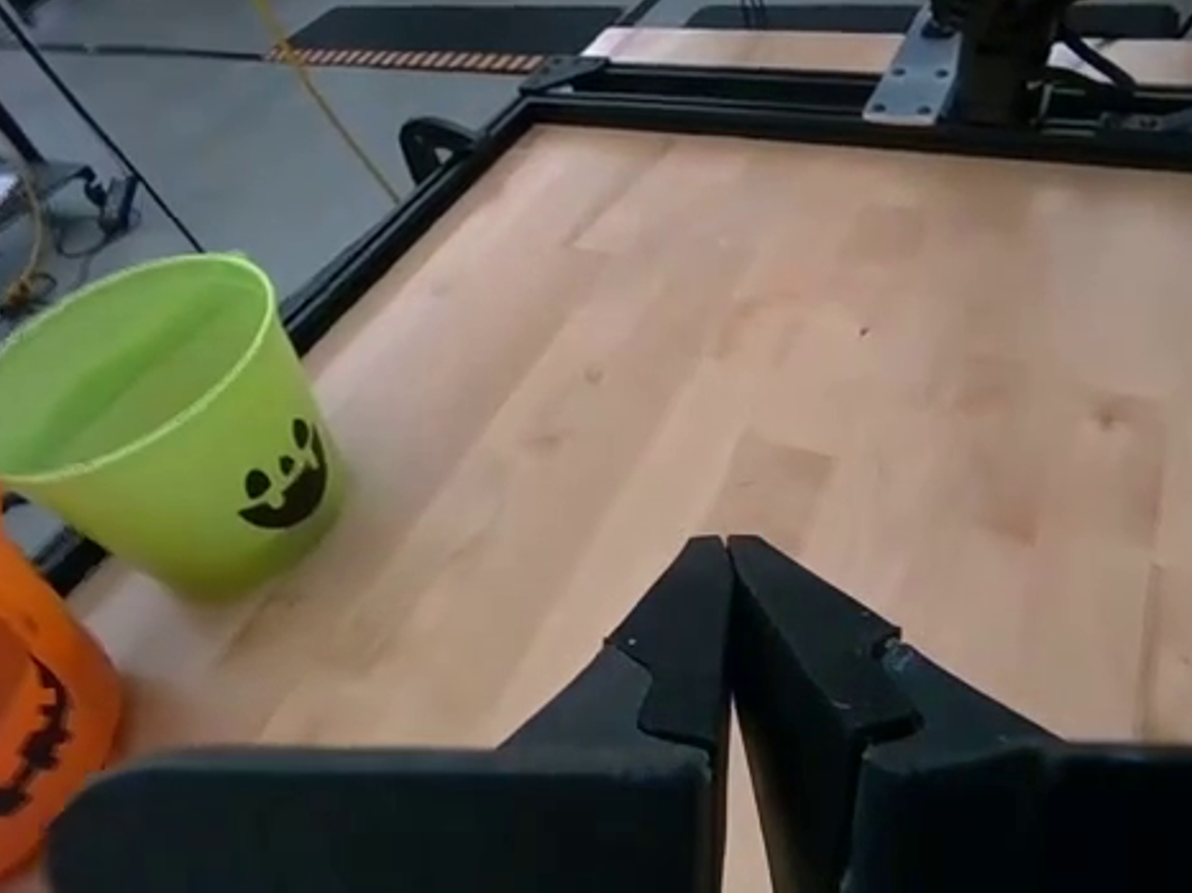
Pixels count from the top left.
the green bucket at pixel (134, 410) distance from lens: 43 centimeters
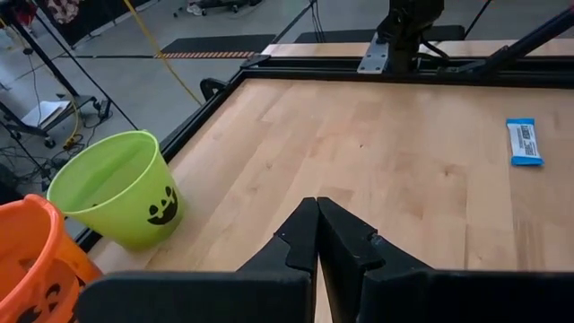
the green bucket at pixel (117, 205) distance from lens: 34 centimeters
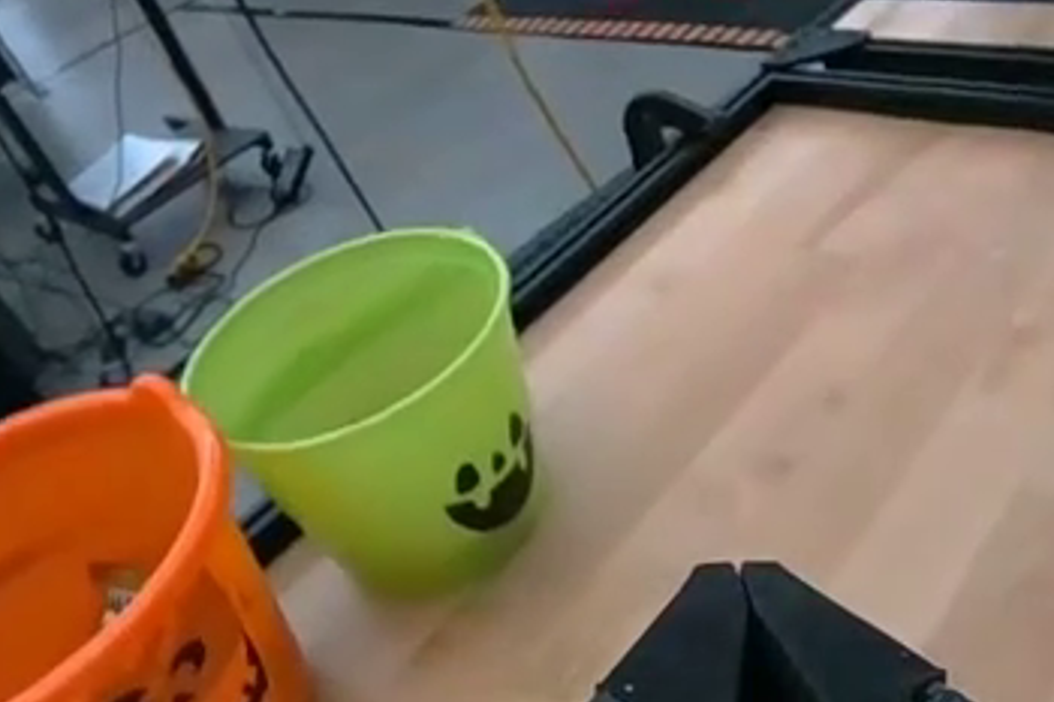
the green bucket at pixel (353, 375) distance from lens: 49 centimeters
